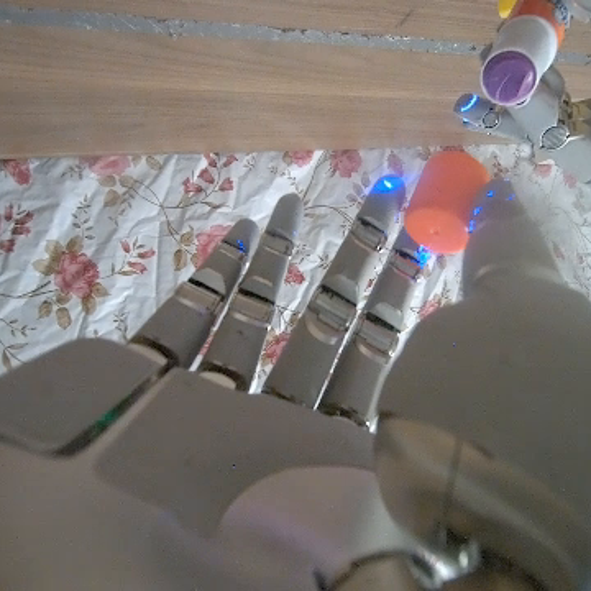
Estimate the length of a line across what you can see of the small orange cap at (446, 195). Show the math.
Real size ≈ 3.5 cm
Opposite edges: (428, 248), (463, 149)
Size in pixels = sqrt((463 - 428)^2 + (248 - 149)^2) = 105 px
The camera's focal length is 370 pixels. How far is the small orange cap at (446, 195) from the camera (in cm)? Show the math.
Distance = focal length * real size / size in pixels = 370 * 3.5 / 105 = 12.3 cm
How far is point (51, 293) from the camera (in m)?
0.494
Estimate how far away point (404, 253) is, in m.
0.132
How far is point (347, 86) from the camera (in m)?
0.439
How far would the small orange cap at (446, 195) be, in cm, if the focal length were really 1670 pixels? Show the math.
Distance = focal length * real size / size in pixels = 1670 * 3.5 / 105 = 55.7 cm
